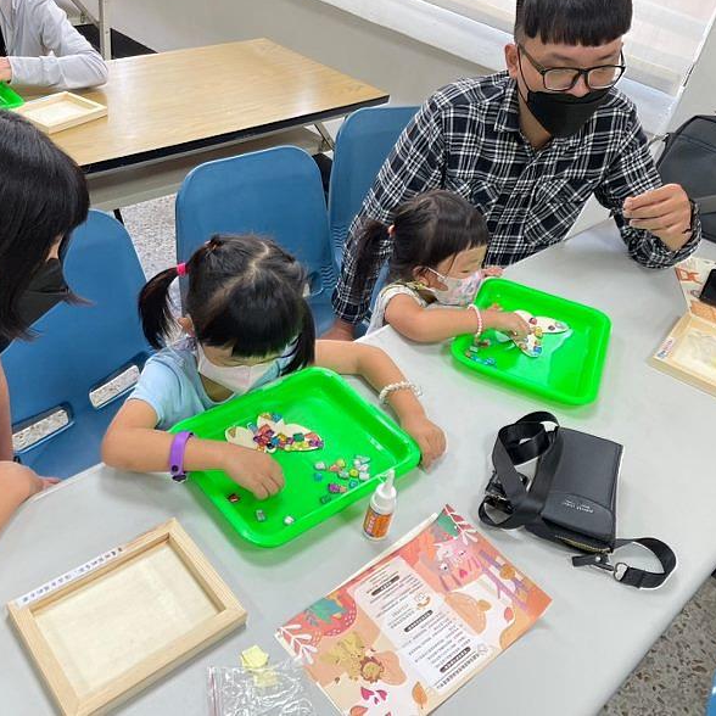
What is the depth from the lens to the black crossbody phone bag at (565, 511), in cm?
91.4
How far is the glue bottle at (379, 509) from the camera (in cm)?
84.6
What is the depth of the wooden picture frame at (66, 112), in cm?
197.7
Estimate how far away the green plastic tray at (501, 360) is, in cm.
123.3
